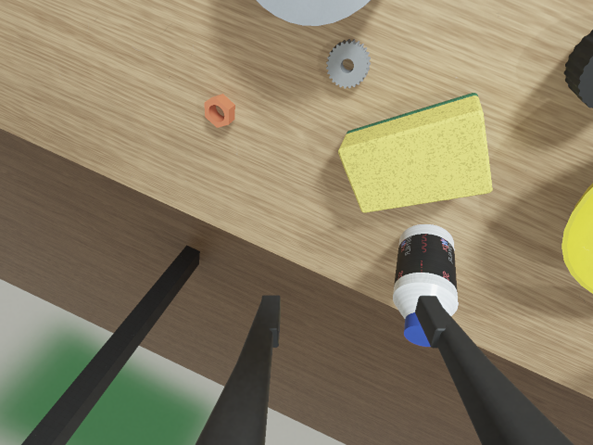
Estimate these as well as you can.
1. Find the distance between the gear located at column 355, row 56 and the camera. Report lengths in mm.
229
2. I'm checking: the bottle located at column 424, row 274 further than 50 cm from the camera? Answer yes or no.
no
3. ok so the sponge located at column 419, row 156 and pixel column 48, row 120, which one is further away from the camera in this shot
pixel column 48, row 120
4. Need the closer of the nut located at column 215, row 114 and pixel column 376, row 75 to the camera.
pixel column 376, row 75
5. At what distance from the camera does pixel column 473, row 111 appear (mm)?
203
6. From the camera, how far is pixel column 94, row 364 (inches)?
62.2
